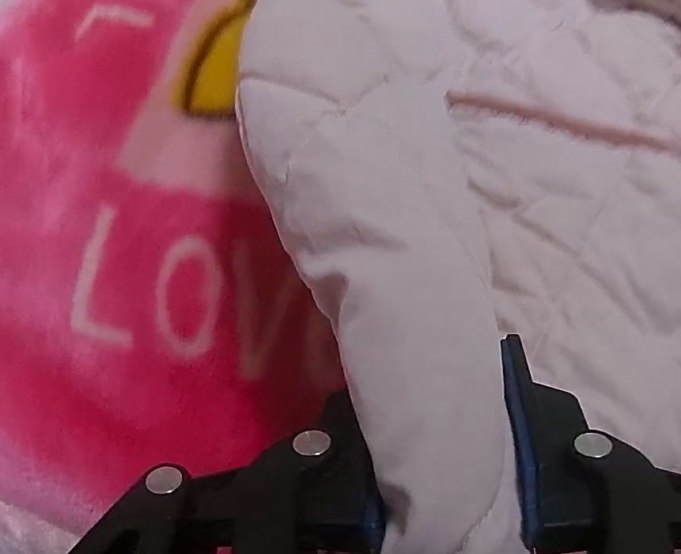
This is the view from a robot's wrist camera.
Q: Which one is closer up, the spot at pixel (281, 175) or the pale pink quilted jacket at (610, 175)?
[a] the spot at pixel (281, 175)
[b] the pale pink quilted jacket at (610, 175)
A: [a]
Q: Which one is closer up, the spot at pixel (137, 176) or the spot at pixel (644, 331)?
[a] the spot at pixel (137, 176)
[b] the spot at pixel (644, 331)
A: [b]
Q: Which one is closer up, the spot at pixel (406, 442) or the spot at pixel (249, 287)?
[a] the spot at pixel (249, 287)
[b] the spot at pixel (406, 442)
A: [b]
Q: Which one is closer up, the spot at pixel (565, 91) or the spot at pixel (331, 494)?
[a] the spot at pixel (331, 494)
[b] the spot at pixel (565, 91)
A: [a]
